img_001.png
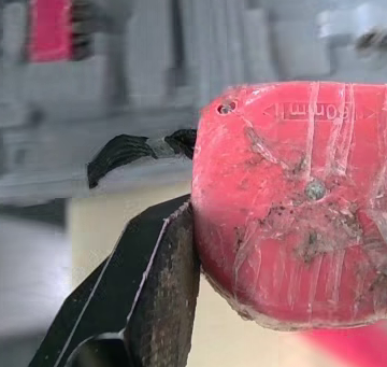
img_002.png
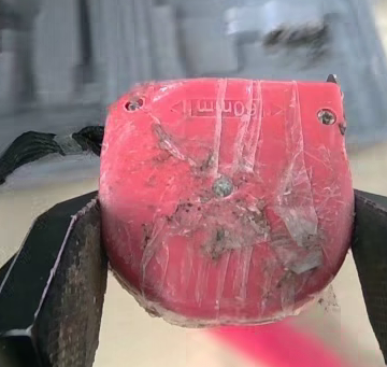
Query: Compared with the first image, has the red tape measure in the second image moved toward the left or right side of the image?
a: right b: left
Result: b
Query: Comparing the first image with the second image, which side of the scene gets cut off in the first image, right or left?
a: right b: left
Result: a
